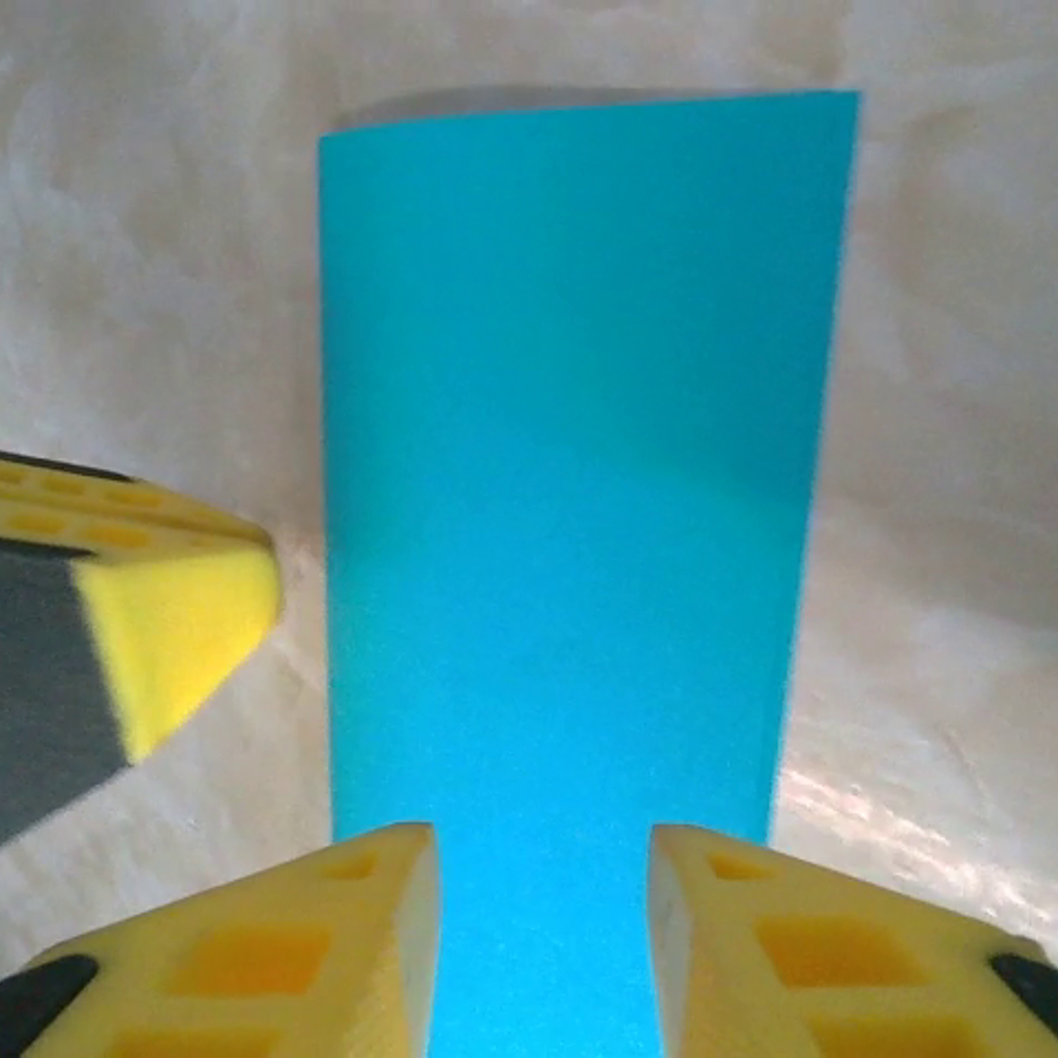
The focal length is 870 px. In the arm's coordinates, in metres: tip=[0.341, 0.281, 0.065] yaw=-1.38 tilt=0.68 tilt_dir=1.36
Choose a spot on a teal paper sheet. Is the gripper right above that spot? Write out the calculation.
Teal paper sheet: pixel (580, 298)
Spot straight below the gripper: (751, 707)
Error right in the image ≈ -0.031 m
Error up in the image ≈ 0.063 m
Image right, in the arm's axes = (cos(yaw), sin(yaw)) = (cos(-1.38), sin(-1.38)) = (0.190, -0.982)
Image up, in the arm's axes = (-sin(yaw), cos(yaw)) = (0.982, 0.190)
Move = error right × image right + error up × image up = -0.031 × (0.190, -0.982) + 0.063 × (0.982, 0.190) = (0.056, 0.042) m
Target = tip + move = (0.341, 0.281) + (0.056, 0.042) = (0.397, 0.323) m
Distance to move = √(0.056² + 0.042²) = 0.070 m
Lined up (within 0.02 m)? 0.070 ≥ 0.02, so no
